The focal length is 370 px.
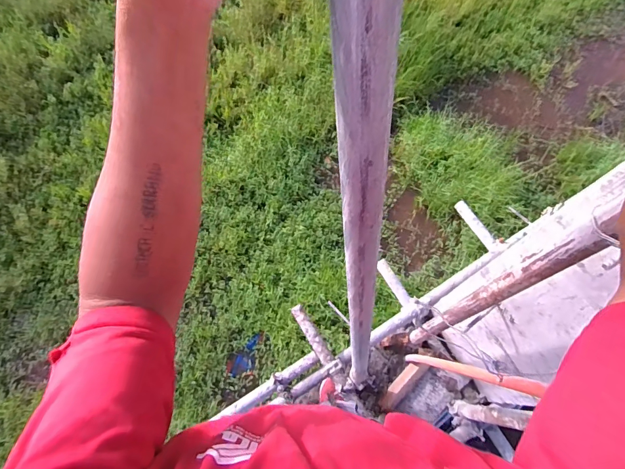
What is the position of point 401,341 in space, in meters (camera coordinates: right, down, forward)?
(0.326, 0.391, 1.356)

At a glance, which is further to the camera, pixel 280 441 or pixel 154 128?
pixel 280 441

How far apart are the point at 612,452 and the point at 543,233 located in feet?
1.90

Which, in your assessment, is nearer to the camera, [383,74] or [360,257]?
[383,74]

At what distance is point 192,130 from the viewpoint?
0.29 metres

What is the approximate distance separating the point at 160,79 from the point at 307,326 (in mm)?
1101

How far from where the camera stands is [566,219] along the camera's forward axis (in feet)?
2.14

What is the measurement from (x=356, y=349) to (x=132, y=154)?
71.7 cm

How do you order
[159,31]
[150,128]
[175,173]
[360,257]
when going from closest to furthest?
[159,31] < [150,128] < [175,173] < [360,257]

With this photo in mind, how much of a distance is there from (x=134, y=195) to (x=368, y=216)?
0.24 meters

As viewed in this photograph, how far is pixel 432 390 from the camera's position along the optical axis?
4.268 feet

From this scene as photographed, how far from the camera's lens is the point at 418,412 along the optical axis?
4.214ft

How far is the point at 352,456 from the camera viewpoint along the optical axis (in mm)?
286

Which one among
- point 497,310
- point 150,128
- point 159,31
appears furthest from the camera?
point 497,310

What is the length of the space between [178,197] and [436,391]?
1275 mm

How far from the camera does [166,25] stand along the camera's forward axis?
23.4 cm

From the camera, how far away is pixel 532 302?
83.2 centimetres

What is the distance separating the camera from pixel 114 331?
295 millimetres

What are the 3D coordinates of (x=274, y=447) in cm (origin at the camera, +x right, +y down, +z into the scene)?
(-3.1, 17.2, 29.8)

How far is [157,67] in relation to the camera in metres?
0.25

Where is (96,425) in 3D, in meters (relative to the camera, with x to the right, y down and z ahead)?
(-0.142, 0.126, 0.244)

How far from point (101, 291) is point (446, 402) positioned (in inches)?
50.70

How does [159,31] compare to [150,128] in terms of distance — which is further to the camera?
[150,128]
